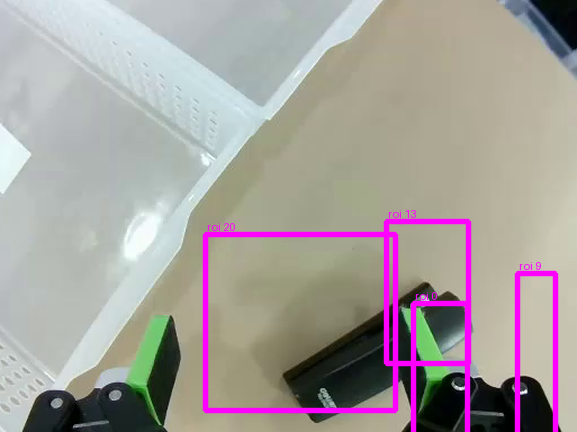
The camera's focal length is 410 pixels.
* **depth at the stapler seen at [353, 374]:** 22.4 cm
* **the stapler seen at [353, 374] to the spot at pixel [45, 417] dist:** 17.9 cm
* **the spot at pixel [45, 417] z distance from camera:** 7.9 cm
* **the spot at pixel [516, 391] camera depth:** 8.7 cm
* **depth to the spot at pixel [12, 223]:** 23.4 cm
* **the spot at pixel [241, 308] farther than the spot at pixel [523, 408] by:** 17.6 cm
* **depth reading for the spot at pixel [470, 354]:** 28.1 cm
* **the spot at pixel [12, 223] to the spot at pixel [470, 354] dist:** 34.6 cm
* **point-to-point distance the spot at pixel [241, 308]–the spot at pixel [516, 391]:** 19.2 cm
